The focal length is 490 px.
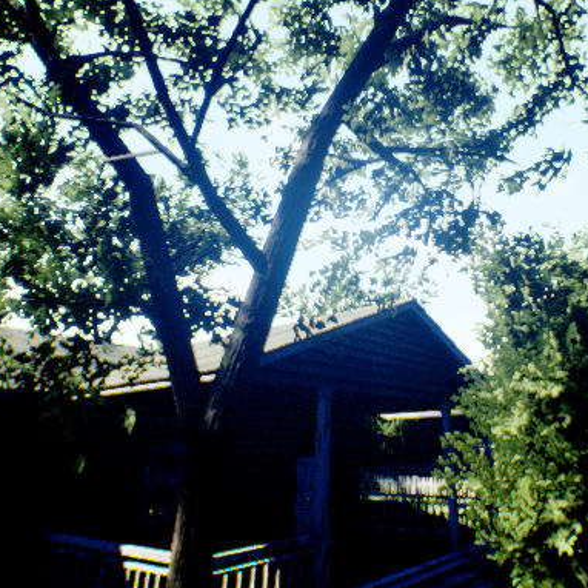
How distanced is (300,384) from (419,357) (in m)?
4.49

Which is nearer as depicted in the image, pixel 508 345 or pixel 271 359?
pixel 508 345

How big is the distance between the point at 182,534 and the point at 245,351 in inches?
34.3

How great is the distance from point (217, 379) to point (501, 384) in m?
5.51

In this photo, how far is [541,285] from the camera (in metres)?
6.66

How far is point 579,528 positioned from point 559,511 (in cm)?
44

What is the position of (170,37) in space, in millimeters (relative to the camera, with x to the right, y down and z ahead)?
(-914, -1911, 3607)

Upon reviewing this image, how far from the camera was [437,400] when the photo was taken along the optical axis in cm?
1309

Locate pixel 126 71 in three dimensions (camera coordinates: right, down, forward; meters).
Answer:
(-1.39, -1.89, 4.18)

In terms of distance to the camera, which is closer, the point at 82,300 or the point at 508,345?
the point at 82,300

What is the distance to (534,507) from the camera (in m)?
6.31

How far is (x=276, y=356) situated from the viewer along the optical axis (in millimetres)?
8506

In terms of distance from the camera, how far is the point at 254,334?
2737 mm

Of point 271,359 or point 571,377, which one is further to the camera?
point 271,359

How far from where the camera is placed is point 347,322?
987 centimetres

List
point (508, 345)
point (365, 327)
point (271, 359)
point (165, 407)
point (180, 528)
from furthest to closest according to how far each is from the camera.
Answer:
point (165, 407) → point (365, 327) → point (271, 359) → point (508, 345) → point (180, 528)

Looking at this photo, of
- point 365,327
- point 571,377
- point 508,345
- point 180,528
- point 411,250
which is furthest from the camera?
point 365,327

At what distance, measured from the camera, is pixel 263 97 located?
4.23 m

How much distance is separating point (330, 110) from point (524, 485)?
204 inches

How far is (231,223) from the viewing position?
2542 millimetres

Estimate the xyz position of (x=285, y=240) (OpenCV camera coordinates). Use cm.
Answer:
(-4, -30, 276)

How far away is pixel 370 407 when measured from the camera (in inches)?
585

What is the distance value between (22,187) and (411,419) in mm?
24760
